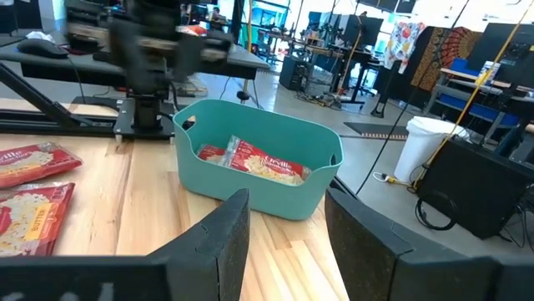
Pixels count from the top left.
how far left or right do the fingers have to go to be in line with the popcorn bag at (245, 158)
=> Left: 4.4 centimetres
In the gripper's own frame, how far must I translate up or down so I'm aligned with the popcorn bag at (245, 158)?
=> Down: 11.7 centimetres
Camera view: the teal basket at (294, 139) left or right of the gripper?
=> Right
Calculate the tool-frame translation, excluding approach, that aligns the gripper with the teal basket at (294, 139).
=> Right: 4.8 centimetres; down: 11.4 centimetres
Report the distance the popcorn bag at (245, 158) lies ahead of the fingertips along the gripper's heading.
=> 33.2 centimetres
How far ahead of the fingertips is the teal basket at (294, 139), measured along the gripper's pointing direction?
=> 43.0 centimetres
